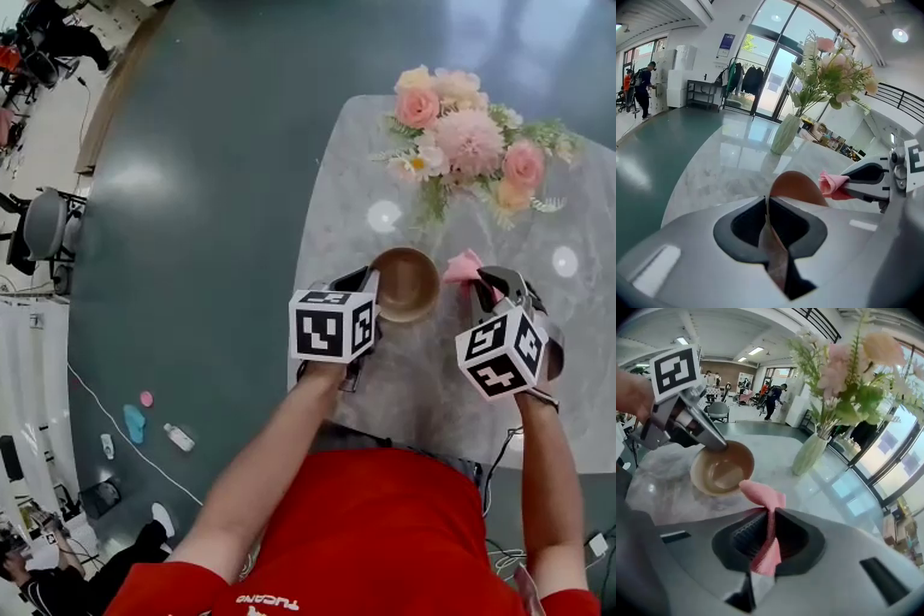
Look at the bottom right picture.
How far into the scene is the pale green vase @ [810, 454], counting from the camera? Estimated at 0.193 metres.
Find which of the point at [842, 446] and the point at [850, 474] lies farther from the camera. That would be the point at [842, 446].
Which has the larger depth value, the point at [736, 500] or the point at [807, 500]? The point at [807, 500] is the farther one.
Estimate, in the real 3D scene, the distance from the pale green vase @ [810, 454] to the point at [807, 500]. Straight line: 0.114 metres.
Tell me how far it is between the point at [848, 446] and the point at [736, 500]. Best guess: 3.184 metres.
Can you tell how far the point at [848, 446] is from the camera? That's 2.173 metres.
